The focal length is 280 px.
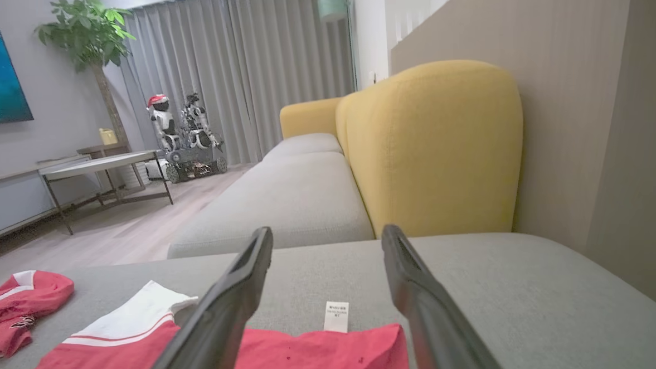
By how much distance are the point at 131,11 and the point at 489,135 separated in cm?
445.3

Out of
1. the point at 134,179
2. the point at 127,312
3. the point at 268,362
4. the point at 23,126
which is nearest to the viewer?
the point at 268,362

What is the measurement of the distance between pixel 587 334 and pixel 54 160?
3.399m

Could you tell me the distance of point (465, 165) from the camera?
0.581m

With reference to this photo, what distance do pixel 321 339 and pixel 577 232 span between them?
508 mm

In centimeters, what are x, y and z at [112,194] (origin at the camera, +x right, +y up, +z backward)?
(-231.0, -10.1, -287.5)

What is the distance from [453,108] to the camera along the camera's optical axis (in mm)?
559

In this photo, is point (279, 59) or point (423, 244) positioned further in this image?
point (279, 59)

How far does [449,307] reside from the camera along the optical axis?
67mm

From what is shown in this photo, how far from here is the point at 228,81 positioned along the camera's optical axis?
3.707m

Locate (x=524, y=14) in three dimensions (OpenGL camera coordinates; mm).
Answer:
(401, 347, -586)

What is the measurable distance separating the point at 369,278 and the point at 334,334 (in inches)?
4.56

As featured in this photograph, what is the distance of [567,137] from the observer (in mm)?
497

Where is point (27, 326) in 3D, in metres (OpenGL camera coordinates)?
(-0.433, -0.202, -0.347)

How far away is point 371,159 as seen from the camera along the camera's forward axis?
71.2cm

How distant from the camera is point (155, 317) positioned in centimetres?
33.9

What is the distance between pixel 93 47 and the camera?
2839 mm

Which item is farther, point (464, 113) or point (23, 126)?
point (23, 126)

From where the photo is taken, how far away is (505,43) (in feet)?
2.155

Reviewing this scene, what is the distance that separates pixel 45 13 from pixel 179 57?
1306mm

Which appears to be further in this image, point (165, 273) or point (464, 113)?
point (464, 113)

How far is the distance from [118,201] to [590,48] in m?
3.171

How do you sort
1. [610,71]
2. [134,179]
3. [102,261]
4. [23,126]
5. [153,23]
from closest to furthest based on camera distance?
[610,71], [102,261], [23,126], [134,179], [153,23]
